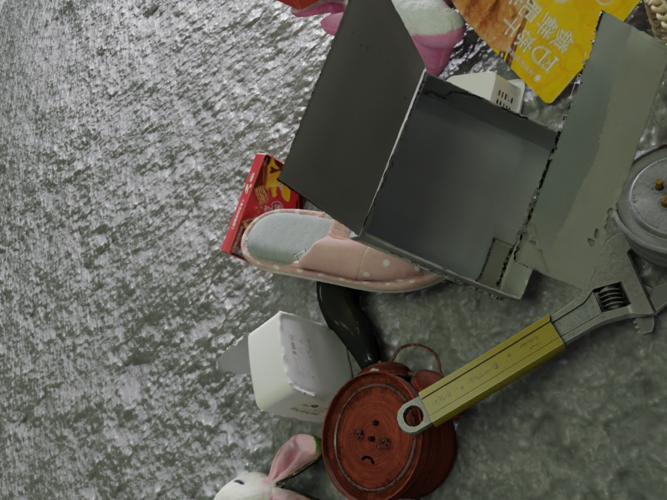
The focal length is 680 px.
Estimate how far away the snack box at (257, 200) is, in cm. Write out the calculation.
Edges: (277, 159), (240, 259)
Actual size across the line of sight ~ 13.6 cm
Apparent size = sqrt((277 - 240)**2 + (259 - 159)**2) = 107 px
Distance from the camera = focal length * actual size / apparent size = 680 * 13.6 / 107 = 86.4 cm
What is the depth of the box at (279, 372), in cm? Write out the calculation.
Edges: (240, 339), (323, 420)
Actual size across the line of sight ~ 12.8 cm
Apparent size = sqrt((323 - 240)**2 + (420 - 339)**2) = 116 px
Distance from the camera = focal length * actual size / apparent size = 680 * 12.8 / 116 = 75.0 cm
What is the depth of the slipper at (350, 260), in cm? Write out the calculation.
Edges: (241, 238), (442, 279)
Actual size across the line of sight ~ 22.3 cm
Apparent size = sqrt((442 - 241)**2 + (279 - 238)**2) = 205 px
Distance from the camera = focal length * actual size / apparent size = 680 * 22.3 / 205 = 74.0 cm
